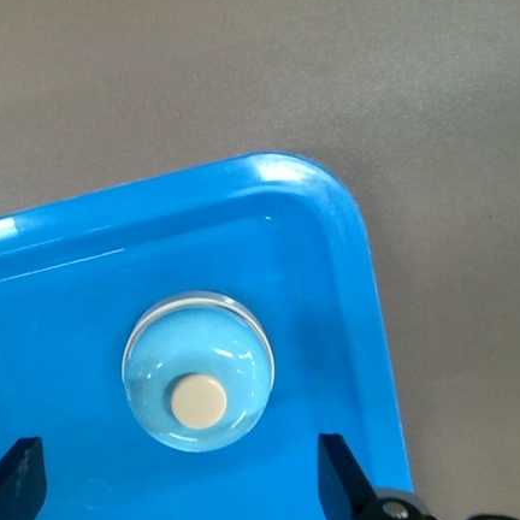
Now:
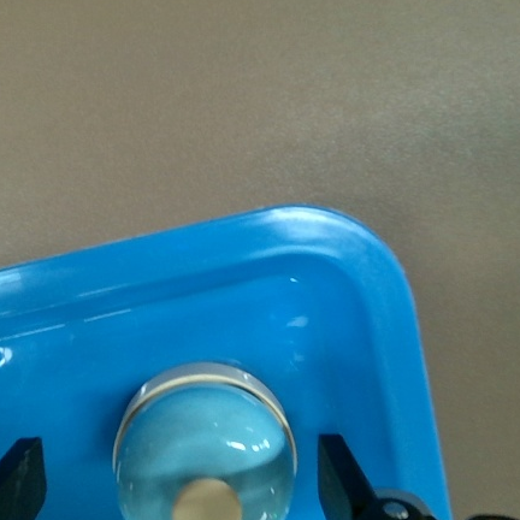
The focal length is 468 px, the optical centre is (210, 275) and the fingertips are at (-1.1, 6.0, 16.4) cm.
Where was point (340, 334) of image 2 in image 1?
[307, 264]
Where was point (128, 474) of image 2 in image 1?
[134, 377]
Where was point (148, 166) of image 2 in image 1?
[145, 123]
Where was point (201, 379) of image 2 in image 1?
[193, 302]
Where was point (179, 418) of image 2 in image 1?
[176, 331]
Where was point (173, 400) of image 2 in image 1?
[171, 318]
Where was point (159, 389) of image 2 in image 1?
[159, 311]
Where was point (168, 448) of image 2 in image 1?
[166, 354]
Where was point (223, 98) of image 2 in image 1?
[208, 62]
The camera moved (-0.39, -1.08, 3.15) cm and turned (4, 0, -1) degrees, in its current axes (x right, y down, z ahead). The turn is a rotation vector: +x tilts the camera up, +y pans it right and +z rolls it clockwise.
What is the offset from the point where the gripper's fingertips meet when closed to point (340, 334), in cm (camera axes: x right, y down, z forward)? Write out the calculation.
Match in image 1: (307, 264)
Lens distortion: small
With the camera's turn undone = (307, 264) rotated by (-4, 0, 1) degrees = (307, 298)
Parallax in y = 298 − 334 = -36 px
Pixels from centre = 298 − 275 = 23 px
Depth = (focal length × move down − pixels from centre × move ahead) ÷ parallax = (468 × (-1.08) − 23 × 3.15) ÷ (-36) = (-505.44 − 72.45) ÷ (-36) = -577.89 ÷ (-36) = 16.1 cm
Right of the camera = (x − centre x) × depth ÷ focal length = (340 − 210) × 16.1 ÷ 468 = 4.5 cm
Down from the camera = (y − centre y) × depth ÷ focal length = (334 − 275) × 16.1 ÷ 468 = 2.0 cm
From the fingertips = (right, down, depth) − fingertips = (4.5, 2.0, 16.1) − (-1.1, 6.0, 16.4) = (5.6, -4.0, -0.3) cm
If I closed now, would that point be between the fingertips? no
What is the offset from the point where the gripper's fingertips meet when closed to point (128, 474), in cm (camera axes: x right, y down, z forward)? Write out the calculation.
Match in image 1: (134, 377)
Lens distortion: small
With the camera's turn undone = (134, 377) rotated by (-4, 0, 1) degrees = (131, 410)
Parallax in y = 410 − 474 = -64 px
Pixels from centre = 410 − 275 = 135 px
Depth = (focal length × move down − pixels from centre × move ahead) ÷ parallax = (468 × (-1.08) − 135 × 3.15) ÷ (-64) = (-505.44 − 425.25) ÷ (-64) = -930.69 ÷ (-64) = 14.5 cm
Right of the camera = (x − centre x) × depth ÷ focal length = (128 − 210) × 14.5 ÷ 468 = -2.5 cm
Down from the camera = (y − centre y) × depth ÷ focal length = (474 − 275) × 14.5 ÷ 468 = 6.2 cm
From the fingertips = (right, down, depth) − fingertips = (-2.5, 6.2, 14.5) − (-1.1, 6.0, 16.4) = (-1.4, 0.2, -1.9) cm
If I closed now, would that point be between the fingertips? yes
